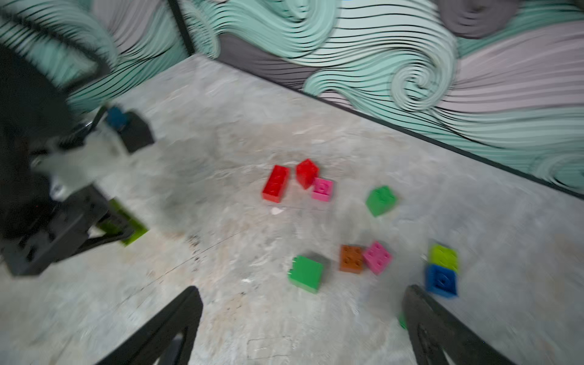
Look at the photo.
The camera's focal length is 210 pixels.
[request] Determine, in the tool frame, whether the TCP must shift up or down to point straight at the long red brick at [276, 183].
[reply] down
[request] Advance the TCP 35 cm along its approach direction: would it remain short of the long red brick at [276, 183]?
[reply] no
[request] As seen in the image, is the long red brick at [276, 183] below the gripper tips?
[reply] no
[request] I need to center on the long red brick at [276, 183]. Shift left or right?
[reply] left
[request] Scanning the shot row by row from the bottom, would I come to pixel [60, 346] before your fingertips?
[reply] yes
